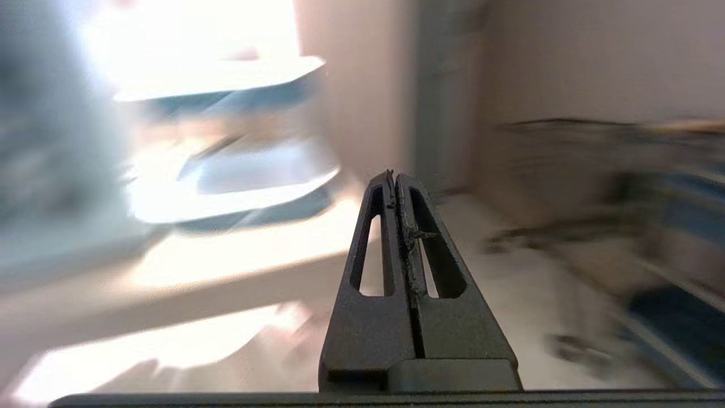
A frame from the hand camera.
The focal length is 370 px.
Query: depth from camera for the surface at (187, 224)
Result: roughly 25.7in
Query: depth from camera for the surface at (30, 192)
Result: roughly 24.9in
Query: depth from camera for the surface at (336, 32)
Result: roughly 45.1in
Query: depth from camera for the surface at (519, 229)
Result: roughly 87.7in
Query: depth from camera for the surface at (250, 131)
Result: roughly 28.8in
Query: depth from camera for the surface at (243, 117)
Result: roughly 28.1in
